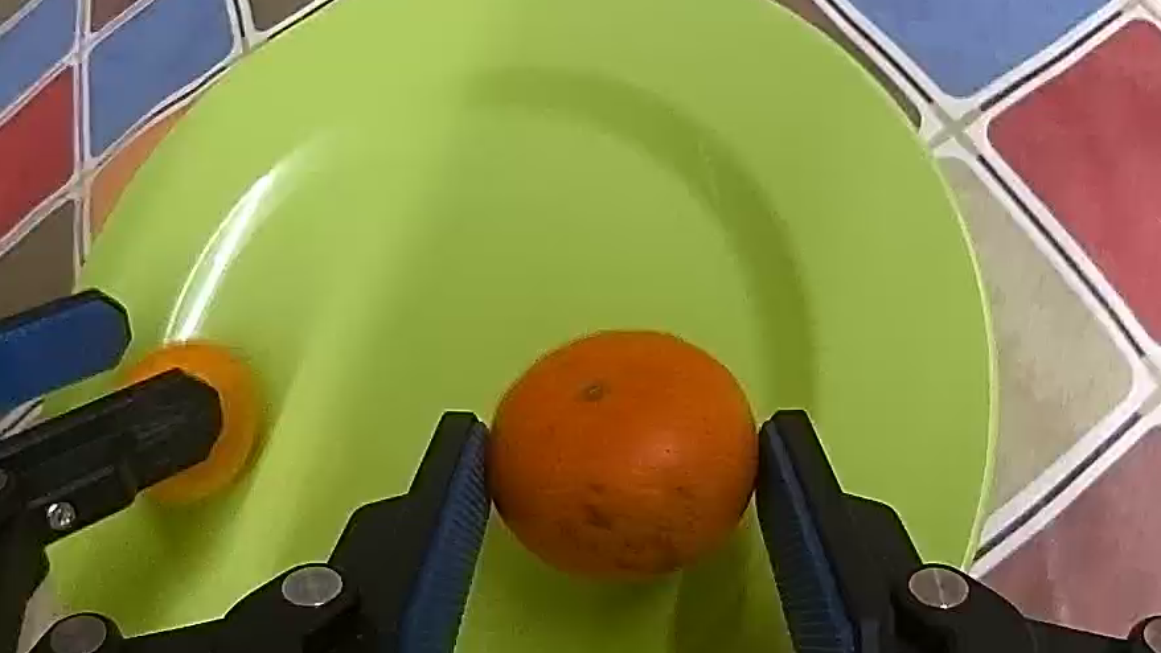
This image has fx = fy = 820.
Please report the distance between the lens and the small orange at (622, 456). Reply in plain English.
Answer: Somewhere near 103 millimetres.
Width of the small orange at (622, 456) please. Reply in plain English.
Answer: About 37 millimetres, judging by the image.
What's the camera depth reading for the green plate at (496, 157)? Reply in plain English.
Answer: Approximately 193 millimetres.
